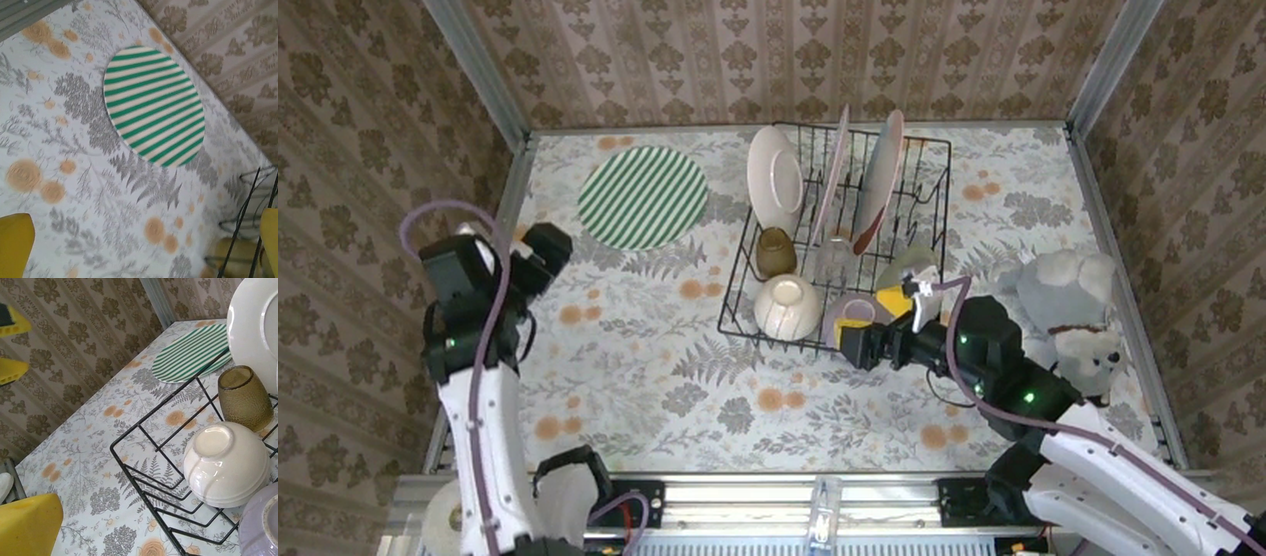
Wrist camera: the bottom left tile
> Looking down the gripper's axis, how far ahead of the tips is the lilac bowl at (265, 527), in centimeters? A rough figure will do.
6 cm.
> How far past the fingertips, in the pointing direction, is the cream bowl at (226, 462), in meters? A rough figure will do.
Approx. 0.14 m.
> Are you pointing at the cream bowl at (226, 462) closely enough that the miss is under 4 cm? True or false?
False
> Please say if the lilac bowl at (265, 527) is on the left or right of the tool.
The answer is right.
